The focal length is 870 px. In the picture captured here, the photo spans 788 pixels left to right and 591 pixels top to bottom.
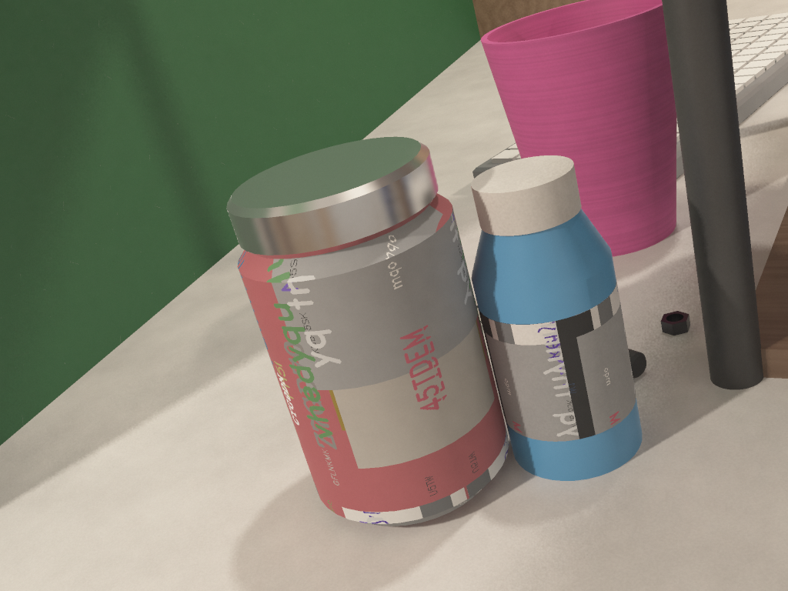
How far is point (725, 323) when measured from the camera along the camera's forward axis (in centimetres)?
28.1

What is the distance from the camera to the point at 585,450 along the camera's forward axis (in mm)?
264

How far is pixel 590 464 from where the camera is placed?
0.872ft

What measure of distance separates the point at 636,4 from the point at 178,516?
1.023 ft

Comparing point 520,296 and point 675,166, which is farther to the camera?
point 675,166

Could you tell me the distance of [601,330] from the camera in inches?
9.90

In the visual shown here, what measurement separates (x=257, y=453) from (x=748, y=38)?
21.13 inches

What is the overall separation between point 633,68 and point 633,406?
0.165 metres

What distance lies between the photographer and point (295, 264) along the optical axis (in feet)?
0.770

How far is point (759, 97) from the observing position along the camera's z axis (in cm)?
55.7

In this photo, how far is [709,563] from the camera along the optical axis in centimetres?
22.5

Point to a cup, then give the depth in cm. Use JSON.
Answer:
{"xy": [597, 108], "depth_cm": 37.4}

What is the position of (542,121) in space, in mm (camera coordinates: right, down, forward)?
(66, -78, 387)

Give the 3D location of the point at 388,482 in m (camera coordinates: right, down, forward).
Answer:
(-0.001, 0.055, 0.256)

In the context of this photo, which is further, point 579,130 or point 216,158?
point 216,158

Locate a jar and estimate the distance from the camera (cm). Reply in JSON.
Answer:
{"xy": [372, 328], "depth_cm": 23.6}

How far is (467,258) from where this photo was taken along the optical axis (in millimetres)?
457

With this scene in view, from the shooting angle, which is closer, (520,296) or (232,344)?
(520,296)

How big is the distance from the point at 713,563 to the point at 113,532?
0.201 meters
